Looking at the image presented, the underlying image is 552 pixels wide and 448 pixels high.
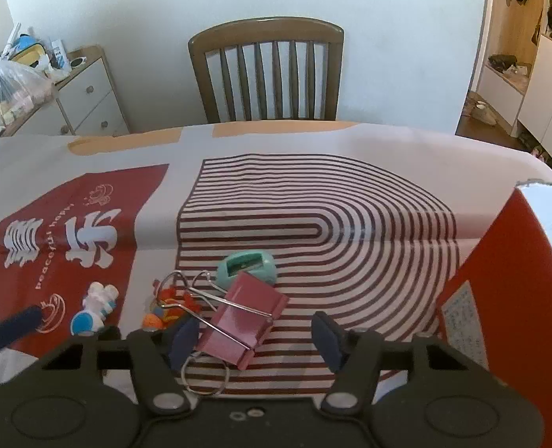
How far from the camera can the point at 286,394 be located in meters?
0.143

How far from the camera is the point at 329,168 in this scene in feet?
0.881

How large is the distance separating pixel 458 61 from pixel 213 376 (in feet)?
3.783

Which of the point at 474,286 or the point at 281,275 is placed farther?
the point at 281,275

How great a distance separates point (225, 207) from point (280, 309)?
0.314 ft

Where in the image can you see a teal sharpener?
[247,269]

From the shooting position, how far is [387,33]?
74.4 cm

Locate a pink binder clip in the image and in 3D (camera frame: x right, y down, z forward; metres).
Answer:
(245, 320), at (-0.016, 0.051, 0.149)

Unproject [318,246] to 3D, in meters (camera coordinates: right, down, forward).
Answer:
(0.030, 0.015, 0.206)

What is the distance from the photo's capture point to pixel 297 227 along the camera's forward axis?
20.9 centimetres

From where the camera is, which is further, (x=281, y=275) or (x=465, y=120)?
(x=465, y=120)

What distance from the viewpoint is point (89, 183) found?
275 millimetres

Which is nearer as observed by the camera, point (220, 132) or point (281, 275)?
point (281, 275)

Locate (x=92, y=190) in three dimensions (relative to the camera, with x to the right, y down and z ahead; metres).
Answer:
(-0.192, -0.039, 0.265)

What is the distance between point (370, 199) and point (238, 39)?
753 millimetres

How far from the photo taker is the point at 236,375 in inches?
5.99

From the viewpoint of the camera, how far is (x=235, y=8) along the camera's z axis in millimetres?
694

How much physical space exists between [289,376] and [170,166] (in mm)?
232

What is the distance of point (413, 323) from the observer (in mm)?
168
